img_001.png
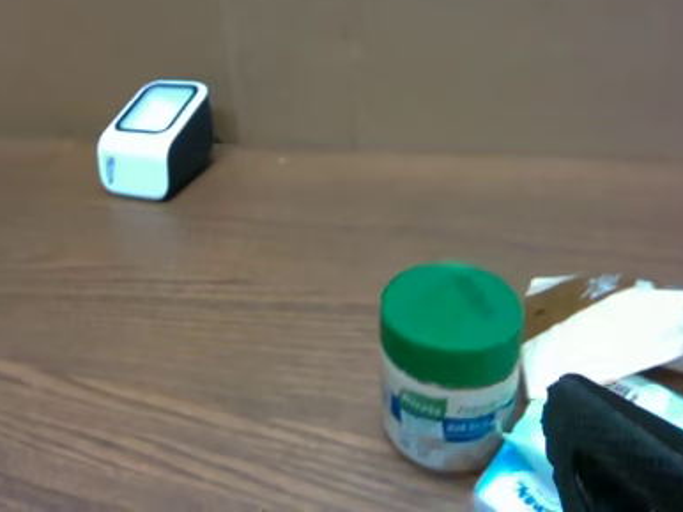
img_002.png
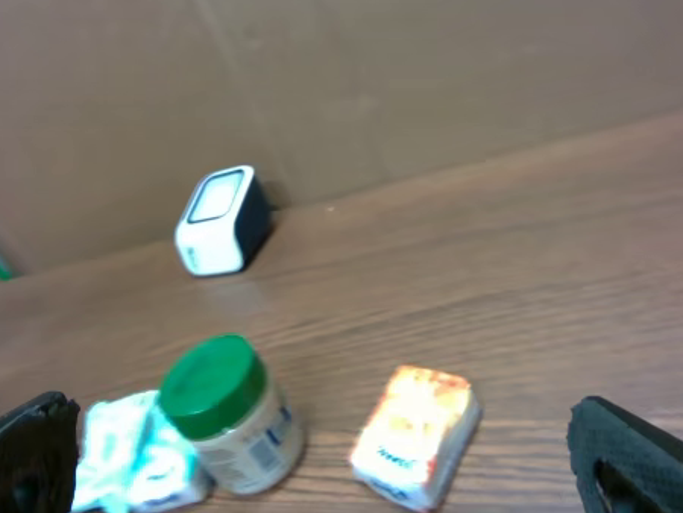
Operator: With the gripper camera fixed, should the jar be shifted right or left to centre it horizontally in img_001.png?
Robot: Left
